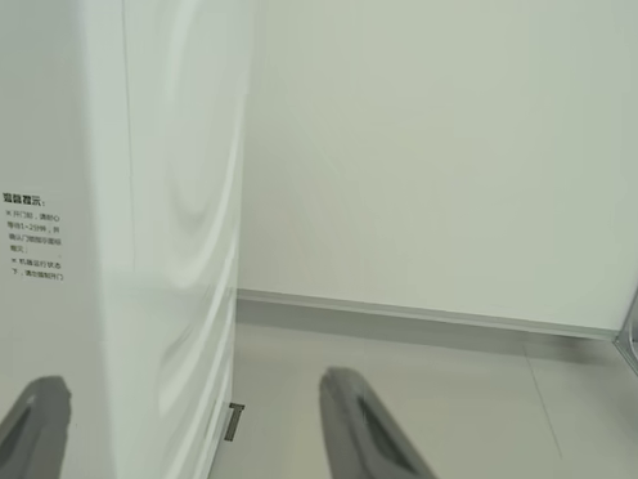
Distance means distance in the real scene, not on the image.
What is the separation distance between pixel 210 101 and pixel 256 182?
1.439 feet

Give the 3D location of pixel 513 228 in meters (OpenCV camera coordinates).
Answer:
(0.263, -0.012, 0.960)

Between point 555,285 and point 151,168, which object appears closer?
point 151,168

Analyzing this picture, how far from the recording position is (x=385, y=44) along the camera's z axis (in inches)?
33.84

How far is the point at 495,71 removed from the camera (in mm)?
876

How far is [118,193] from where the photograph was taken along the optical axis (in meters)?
0.309

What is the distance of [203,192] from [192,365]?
15.1cm

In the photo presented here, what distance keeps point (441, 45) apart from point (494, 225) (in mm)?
259

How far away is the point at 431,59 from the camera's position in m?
0.867

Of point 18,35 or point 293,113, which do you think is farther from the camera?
point 293,113

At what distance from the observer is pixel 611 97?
2.921 ft

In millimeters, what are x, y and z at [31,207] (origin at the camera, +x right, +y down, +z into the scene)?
(-135, -16, 287)

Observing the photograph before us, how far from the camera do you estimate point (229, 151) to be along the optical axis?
1.965 feet

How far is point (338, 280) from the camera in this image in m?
0.992

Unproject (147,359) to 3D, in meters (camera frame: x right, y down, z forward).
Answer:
(-0.109, 0.077, 0.397)

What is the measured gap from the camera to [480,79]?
2.880 feet

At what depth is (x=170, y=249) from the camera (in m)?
0.422

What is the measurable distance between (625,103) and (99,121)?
78.3 cm

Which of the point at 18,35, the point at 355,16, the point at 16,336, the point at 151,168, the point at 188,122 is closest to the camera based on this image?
the point at 18,35

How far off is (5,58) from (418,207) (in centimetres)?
73.8

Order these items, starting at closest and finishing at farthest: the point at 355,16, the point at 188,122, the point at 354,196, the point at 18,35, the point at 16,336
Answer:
the point at 18,35
the point at 16,336
the point at 188,122
the point at 355,16
the point at 354,196

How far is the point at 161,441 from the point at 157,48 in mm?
276

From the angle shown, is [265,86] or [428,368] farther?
[428,368]
